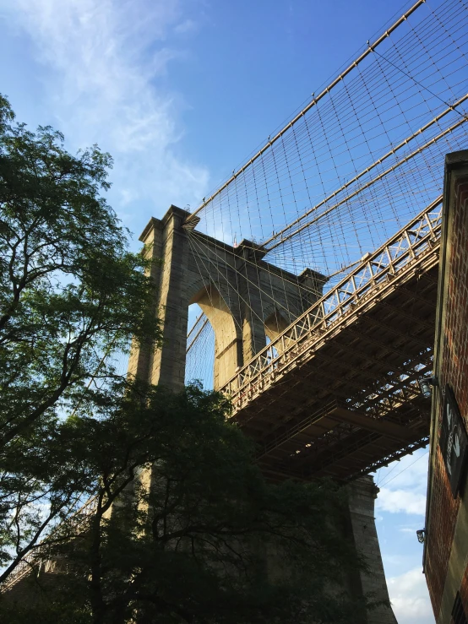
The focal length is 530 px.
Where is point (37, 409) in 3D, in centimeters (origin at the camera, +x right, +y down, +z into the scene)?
(-338, 169, 914)

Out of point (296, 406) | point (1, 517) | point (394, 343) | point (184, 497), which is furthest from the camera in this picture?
point (296, 406)

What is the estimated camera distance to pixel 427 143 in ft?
65.5

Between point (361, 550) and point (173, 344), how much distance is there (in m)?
10.6

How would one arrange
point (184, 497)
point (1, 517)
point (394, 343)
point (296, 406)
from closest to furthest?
1. point (1, 517)
2. point (184, 497)
3. point (394, 343)
4. point (296, 406)

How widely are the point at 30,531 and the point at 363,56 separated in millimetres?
20963

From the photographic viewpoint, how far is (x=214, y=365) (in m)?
27.8

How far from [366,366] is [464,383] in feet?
34.5

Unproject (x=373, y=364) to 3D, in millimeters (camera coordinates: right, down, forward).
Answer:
(4176, 1564, 15852)

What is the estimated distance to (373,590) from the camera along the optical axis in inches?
742

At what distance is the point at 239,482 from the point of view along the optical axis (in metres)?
9.86

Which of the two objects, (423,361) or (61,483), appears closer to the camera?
(61,483)

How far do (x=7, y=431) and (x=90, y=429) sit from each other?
145 centimetres

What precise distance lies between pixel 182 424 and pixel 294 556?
375cm

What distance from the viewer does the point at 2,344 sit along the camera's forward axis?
977 centimetres

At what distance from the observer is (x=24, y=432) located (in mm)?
8875

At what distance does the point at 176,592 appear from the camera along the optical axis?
28.0ft

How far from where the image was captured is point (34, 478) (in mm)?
9672

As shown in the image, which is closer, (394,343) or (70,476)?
(70,476)

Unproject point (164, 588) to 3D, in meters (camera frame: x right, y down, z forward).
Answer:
(-1.13, 4.51, 8.63)

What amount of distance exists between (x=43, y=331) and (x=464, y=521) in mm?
7751

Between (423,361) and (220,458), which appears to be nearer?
(220,458)

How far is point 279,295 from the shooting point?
101 ft
